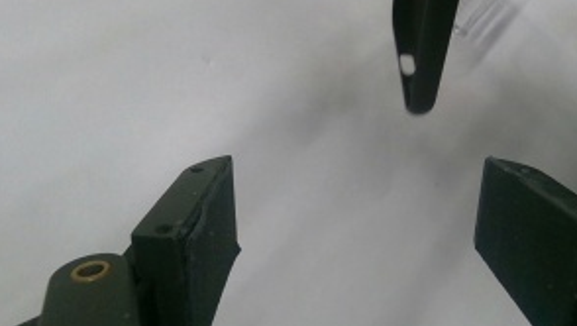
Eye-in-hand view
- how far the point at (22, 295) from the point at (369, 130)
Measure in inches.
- 6.8 inches
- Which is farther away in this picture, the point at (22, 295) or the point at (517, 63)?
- the point at (517, 63)
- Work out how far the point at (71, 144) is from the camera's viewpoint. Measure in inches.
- 7.1 inches
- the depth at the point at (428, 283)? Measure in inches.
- 7.9 inches
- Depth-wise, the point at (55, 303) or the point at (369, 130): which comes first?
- the point at (55, 303)
